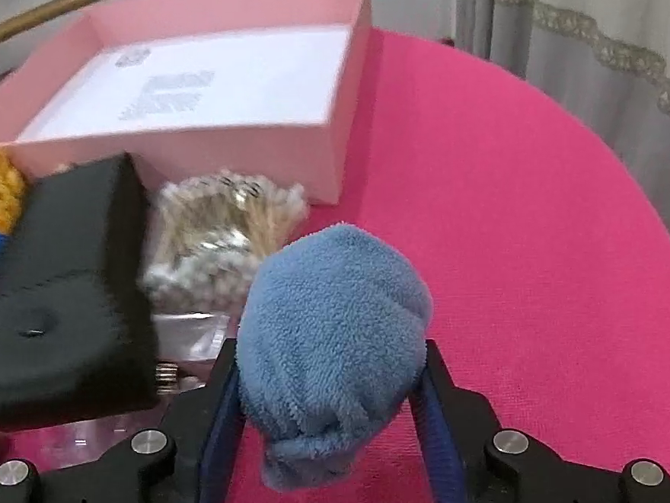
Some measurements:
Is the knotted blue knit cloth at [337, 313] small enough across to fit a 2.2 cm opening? no
